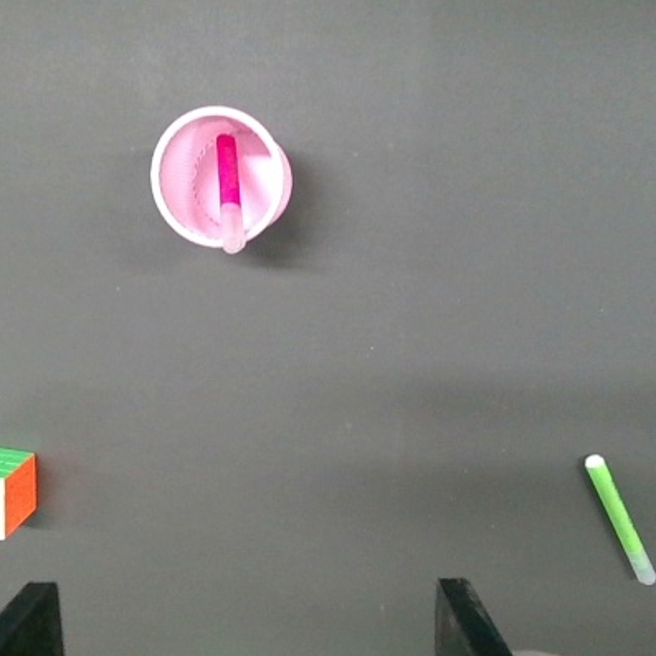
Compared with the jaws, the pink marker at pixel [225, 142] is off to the left.
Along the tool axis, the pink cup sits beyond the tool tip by 13.3 inches.
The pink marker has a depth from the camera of 18.6 inches.
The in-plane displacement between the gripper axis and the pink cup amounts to 2.8 inches to the left and 7.3 inches up.
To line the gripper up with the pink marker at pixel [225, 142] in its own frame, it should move 1.5 inches to the left and 8.3 inches up.
